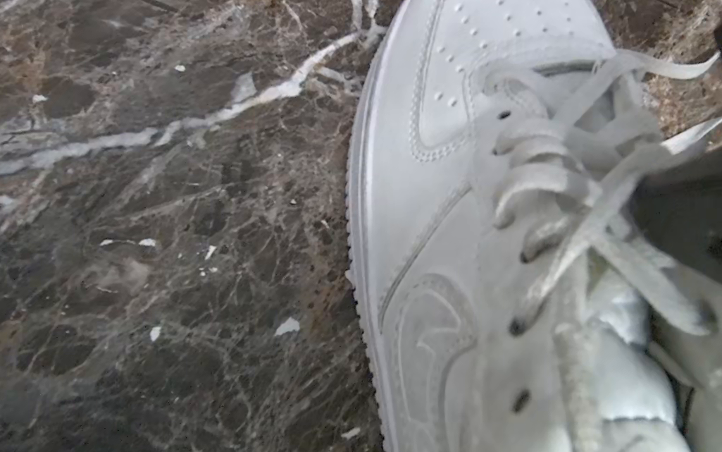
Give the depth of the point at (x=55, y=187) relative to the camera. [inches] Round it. 7 inches
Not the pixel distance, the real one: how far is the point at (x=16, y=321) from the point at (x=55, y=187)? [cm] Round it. 4 centimeters
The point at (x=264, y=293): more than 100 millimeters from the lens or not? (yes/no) Yes
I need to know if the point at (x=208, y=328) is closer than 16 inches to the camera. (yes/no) Yes
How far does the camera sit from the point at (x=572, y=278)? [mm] 75 millimeters
